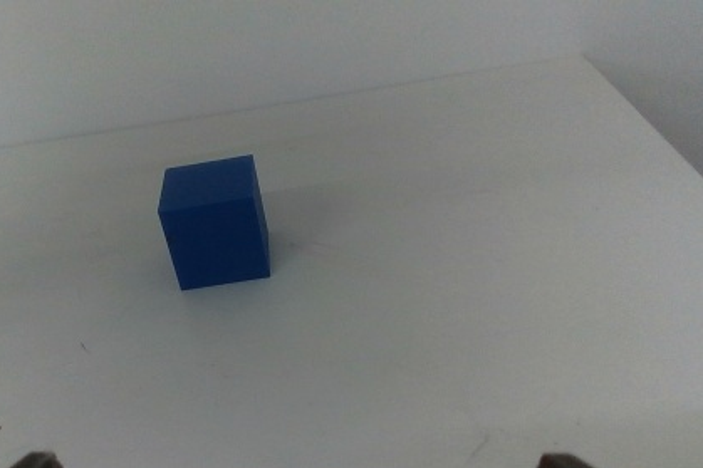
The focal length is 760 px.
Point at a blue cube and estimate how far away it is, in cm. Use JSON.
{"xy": [213, 220], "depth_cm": 39.8}
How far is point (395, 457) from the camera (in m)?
0.299
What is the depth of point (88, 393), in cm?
36.6
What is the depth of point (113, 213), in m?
0.520
